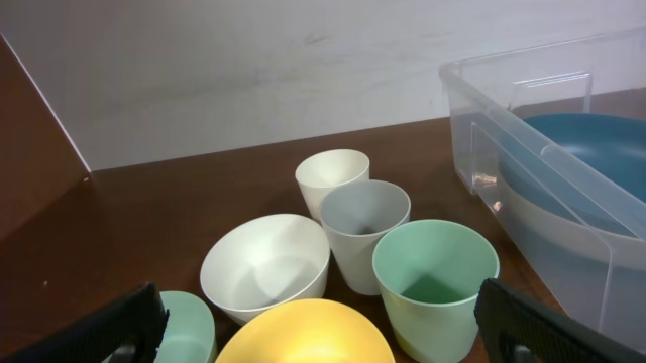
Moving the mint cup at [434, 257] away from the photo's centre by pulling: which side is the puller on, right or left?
right
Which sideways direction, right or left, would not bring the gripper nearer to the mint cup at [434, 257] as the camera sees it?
left
